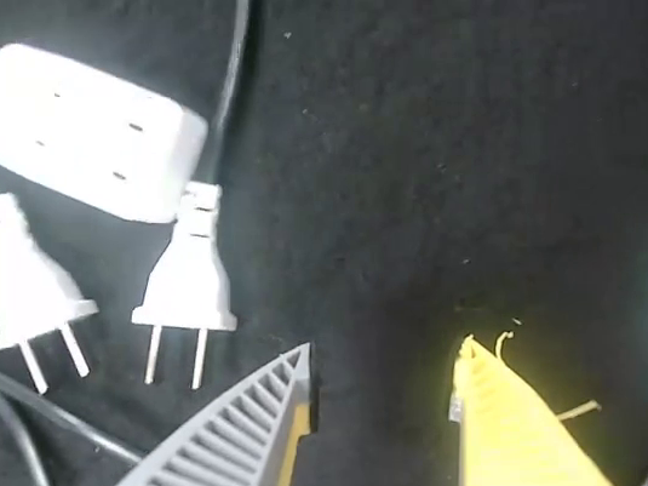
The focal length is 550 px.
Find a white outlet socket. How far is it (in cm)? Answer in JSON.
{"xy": [86, 133], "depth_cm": 13.1}
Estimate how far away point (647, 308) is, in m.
0.139
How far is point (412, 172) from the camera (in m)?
0.144
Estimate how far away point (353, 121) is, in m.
0.145
